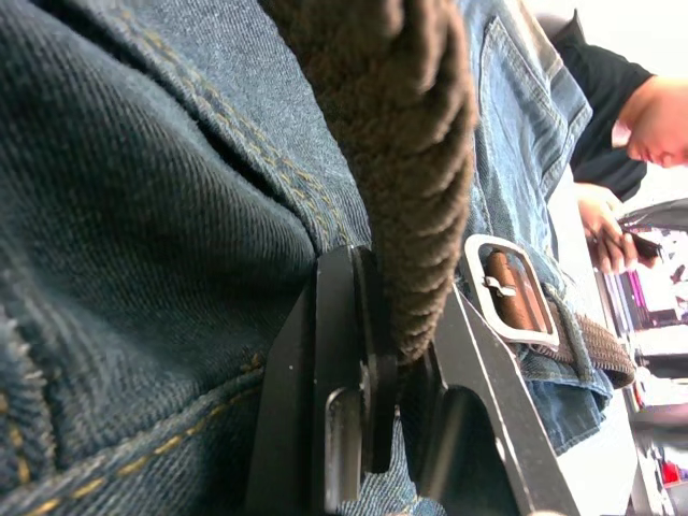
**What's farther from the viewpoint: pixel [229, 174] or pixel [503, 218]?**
pixel [503, 218]

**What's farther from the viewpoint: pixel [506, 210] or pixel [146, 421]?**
pixel [506, 210]

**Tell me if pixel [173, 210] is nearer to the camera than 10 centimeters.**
yes

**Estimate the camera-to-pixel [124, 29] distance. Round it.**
around 7 centimeters

